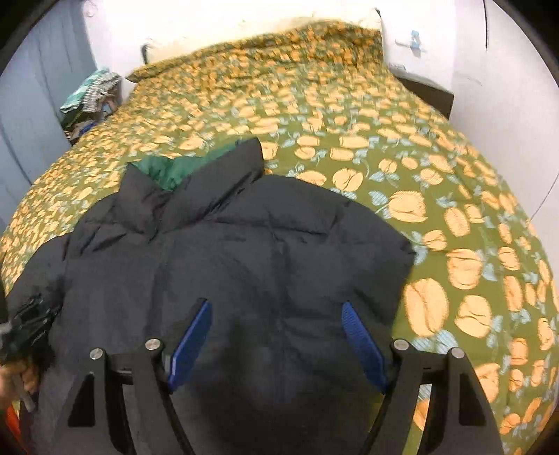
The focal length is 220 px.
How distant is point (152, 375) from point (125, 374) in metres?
0.016

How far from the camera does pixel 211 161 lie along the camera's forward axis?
0.225m

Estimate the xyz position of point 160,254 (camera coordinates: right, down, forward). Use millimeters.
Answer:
(-110, 11, 183)

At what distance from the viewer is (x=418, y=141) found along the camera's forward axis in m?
0.274

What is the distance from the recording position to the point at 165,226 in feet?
0.644

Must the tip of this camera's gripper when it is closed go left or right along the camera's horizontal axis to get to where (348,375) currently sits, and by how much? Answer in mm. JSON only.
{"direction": "right", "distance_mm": 45}

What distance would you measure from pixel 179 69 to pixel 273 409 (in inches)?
58.81

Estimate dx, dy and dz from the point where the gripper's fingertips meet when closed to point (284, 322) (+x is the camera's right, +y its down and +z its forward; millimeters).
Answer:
(5, 18, 11)

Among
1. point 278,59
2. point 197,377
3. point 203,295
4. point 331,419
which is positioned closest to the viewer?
point 331,419

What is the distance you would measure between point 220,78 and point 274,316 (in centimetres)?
105.8

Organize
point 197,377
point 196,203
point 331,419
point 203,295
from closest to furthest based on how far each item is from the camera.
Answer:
point 331,419 < point 197,377 < point 203,295 < point 196,203

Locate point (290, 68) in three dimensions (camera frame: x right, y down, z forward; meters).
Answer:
(0.061, -0.768, 0.717)

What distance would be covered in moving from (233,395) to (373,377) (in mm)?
97

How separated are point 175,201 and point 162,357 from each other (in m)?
0.177

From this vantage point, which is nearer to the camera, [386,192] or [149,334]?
[149,334]

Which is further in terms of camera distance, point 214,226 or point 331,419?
point 214,226

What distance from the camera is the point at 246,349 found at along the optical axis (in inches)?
5.21

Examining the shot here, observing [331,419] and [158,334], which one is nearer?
[331,419]

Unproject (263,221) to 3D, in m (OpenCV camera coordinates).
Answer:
(-0.011, -0.018, 0.183)

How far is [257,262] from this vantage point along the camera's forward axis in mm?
165

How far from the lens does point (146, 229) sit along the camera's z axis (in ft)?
0.663

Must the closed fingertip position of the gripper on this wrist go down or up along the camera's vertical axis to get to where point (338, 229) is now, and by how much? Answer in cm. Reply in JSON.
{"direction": "up", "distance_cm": 4.7}

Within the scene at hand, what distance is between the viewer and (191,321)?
85 mm

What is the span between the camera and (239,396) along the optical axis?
11.4 cm

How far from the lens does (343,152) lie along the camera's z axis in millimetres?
273

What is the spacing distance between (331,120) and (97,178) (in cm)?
54.4

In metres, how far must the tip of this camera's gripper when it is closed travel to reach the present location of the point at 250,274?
0.040
